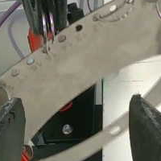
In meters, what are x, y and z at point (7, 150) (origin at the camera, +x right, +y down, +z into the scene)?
(-0.023, 0.022, 0.111)

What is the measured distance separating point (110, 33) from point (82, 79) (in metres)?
0.03

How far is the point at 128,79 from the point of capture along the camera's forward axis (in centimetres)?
53.4

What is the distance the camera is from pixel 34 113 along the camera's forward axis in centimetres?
17.8

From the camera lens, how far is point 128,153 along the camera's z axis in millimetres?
441

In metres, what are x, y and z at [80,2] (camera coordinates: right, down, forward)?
(0.001, -0.164, 0.716)

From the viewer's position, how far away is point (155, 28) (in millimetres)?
174

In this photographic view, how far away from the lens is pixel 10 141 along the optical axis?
0.381 ft

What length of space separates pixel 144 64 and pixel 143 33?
15.08 inches

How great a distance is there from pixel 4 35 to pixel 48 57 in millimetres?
530

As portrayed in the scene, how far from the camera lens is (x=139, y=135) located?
0.392ft

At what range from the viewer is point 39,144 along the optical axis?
47.1 cm

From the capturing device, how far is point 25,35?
2.190 feet
